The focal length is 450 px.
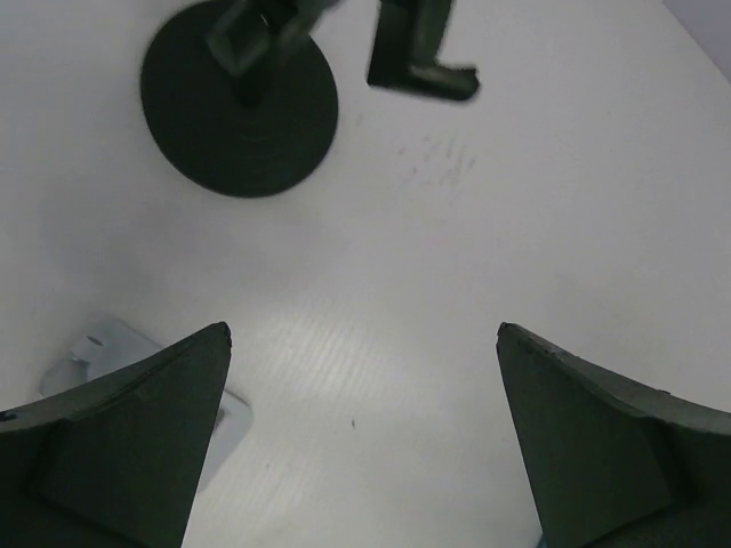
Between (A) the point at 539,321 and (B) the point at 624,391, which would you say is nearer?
(B) the point at 624,391

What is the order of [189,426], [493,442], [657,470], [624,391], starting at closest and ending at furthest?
[657,470], [624,391], [189,426], [493,442]

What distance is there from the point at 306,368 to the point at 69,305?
0.142m

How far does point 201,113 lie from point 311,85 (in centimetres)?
6.8

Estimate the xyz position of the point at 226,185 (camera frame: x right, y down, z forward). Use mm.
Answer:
(-83, -56, 263)

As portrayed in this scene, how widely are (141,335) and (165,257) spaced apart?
0.047m

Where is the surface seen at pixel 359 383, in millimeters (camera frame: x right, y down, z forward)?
(-6, 71, 311)

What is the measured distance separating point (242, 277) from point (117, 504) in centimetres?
20.0

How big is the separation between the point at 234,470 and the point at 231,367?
0.069 metres

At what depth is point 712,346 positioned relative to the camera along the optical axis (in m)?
0.451

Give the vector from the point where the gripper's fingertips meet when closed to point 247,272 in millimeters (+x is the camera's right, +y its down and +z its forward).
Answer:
(-73, -23, 128)

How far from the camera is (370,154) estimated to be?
30.0 centimetres

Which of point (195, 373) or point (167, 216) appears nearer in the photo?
point (195, 373)

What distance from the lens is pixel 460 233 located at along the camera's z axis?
1.084 feet

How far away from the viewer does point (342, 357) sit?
0.305m

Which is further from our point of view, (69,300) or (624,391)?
(69,300)

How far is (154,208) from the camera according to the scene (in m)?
0.255

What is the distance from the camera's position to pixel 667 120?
39.9 centimetres

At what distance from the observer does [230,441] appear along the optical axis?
281mm

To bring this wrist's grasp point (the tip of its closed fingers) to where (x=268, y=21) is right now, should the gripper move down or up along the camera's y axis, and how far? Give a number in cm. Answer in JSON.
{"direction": "up", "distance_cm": 11.5}

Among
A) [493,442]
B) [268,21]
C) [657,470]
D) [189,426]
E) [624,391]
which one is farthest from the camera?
[493,442]

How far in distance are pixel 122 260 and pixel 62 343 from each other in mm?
55

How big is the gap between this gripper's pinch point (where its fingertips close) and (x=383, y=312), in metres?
0.164

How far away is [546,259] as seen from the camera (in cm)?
36.2

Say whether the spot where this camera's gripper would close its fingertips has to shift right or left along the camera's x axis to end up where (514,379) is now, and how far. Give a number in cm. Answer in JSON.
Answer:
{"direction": "right", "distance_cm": 4.5}

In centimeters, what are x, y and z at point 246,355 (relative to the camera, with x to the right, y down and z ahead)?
(-7.7, 4.7, 28.1)

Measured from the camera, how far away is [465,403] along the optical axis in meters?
0.346
